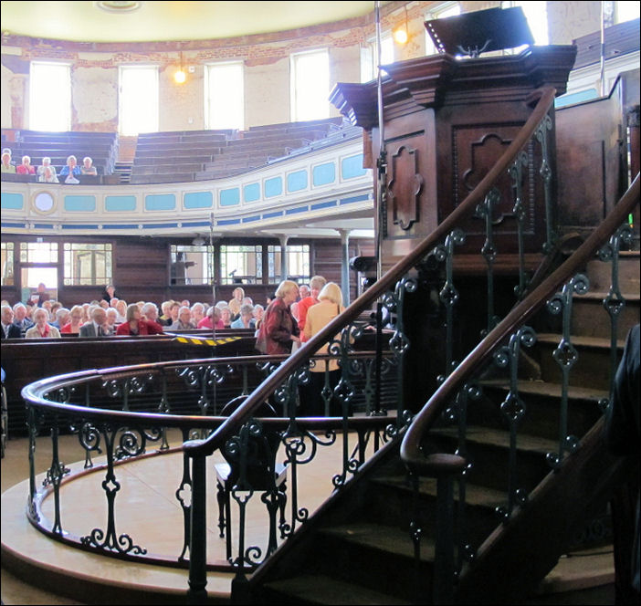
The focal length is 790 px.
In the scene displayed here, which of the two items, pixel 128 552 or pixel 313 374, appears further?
pixel 313 374

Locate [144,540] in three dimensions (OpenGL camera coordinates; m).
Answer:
(-0.75, -1.02, -3.38)

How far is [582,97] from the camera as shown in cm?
701

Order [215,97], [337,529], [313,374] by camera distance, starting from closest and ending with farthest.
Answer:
[337,529], [313,374], [215,97]

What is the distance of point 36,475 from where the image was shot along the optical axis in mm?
4758

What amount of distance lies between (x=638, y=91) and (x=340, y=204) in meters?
7.21

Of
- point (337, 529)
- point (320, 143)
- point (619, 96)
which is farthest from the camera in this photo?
point (320, 143)

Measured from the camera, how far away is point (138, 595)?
9.23 feet

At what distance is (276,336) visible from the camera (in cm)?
607

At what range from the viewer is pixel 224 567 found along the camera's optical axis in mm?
2967

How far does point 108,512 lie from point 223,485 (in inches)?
21.4

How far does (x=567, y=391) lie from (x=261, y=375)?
491 centimetres

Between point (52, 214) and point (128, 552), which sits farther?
point (52, 214)

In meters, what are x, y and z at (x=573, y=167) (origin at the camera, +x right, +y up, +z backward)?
(1.19, 0.64, -3.71)

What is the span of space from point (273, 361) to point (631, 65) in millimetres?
3546

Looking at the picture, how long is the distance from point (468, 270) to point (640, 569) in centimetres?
174

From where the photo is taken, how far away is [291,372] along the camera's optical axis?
285 centimetres

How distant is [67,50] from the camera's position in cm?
172

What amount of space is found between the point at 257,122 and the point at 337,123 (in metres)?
3.27

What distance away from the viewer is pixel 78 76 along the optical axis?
3.46 m

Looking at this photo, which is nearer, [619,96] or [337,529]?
[337,529]

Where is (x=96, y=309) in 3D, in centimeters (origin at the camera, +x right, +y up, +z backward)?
(-222, -7, -780)

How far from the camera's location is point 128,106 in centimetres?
1030
